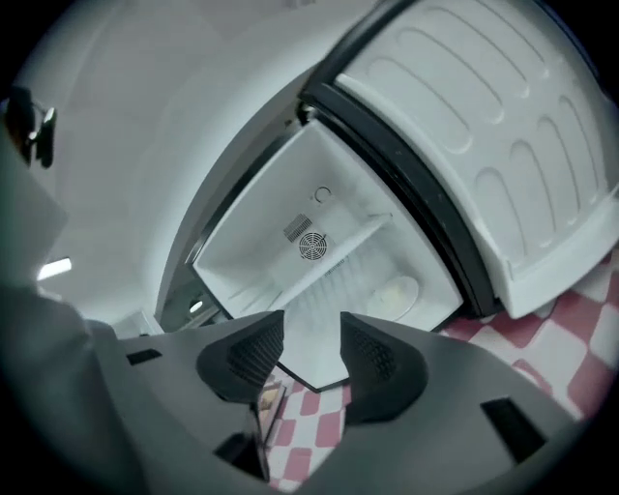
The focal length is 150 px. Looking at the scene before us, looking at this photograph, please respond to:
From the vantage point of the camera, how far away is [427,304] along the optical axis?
0.249m

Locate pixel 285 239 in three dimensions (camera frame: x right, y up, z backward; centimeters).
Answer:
(-7.5, 1.1, -45.0)

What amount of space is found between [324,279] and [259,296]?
0.201m

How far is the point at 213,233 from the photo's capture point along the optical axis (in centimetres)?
25.5

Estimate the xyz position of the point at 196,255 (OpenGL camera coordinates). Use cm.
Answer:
(-24.6, -2.8, -27.2)

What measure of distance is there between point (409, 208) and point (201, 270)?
41.8cm

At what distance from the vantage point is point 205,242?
0.263 m

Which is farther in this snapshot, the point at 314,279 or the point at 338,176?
the point at 338,176

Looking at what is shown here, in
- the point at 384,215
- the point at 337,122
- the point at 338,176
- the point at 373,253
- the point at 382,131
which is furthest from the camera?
the point at 373,253

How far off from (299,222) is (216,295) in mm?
292

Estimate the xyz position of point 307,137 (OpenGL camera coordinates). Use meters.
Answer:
(-0.004, 0.171, -0.209)

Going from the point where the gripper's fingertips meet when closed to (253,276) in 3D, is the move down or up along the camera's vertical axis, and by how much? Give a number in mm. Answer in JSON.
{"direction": "down", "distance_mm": 48}

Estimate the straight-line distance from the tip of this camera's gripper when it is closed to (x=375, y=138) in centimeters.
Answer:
18.9

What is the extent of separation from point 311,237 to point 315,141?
0.850ft

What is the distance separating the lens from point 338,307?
454mm

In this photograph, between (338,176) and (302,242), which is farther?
(302,242)

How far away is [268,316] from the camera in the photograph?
3.83 inches

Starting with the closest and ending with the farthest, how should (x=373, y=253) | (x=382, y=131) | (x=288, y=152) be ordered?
(x=382, y=131) < (x=288, y=152) < (x=373, y=253)

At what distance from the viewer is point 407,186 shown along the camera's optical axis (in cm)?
14.5

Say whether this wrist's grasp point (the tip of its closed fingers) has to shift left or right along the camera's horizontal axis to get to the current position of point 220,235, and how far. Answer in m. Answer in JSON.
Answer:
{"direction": "left", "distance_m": 0.175}

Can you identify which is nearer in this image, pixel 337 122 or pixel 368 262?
pixel 337 122

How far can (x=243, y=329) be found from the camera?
0.240 ft

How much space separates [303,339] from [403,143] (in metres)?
0.472

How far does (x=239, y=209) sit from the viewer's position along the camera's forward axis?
0.253 m

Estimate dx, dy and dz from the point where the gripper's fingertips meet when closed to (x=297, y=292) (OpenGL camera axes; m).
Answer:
(-0.018, -0.047, -0.177)

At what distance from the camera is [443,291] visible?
0.744 feet

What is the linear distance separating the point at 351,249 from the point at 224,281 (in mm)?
296
